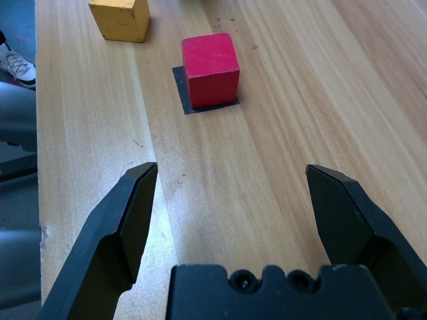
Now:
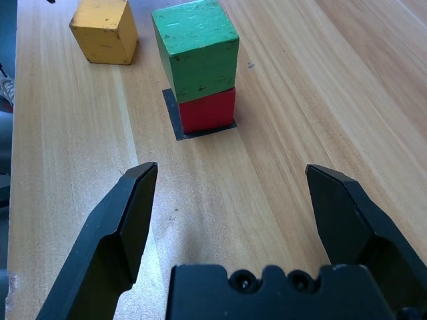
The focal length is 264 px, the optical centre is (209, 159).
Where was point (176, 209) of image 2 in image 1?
[183, 174]
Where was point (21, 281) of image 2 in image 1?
[52, 229]
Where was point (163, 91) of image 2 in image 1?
[173, 69]
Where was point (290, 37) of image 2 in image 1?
[293, 20]
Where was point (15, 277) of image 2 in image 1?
[46, 226]
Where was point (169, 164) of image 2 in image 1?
[177, 135]
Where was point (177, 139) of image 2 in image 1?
[185, 113]
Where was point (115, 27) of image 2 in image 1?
[131, 6]
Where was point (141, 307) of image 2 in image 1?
[153, 254]
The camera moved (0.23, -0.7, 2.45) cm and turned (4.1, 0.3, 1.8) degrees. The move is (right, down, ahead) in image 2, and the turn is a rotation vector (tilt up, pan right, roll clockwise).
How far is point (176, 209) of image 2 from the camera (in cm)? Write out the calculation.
Match in image 1: (183, 174)
Lens distortion: small
With the camera's turn undone = (183, 174) rotated by (-4.1, -0.3, -1.8) degrees = (182, 194)
Disparity in y = 194 − 209 = -15 px
Pixels from centre = 194 − 159 = 35 px
Depth = (focal length × move down − pixels from centre × move ahead) ÷ disparity = (264 × (-0.7) − 35 × 2.45) ÷ (-15) = (-184.8 − 85.75) ÷ (-15) = -270.55 ÷ (-15) = 18.0 cm
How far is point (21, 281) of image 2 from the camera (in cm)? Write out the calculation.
Match in image 1: (52, 229)
Lens distortion: small
With the camera's turn undone = (52, 229) rotated by (-4.1, -0.3, -1.8) degrees = (49, 255)
Disparity in x = 49 − 21 = 28 px
Pixels from centre = 49 − 209 = -160 px
Depth = (focal length × move right − pixels from centre × move ahead) ÷ disparity = (264 × 0.23 − (-160) × 2.45) ÷ 28 = (60.72 − (-392)) ÷ 28 = 452.72 ÷ 28 = 16.2 cm
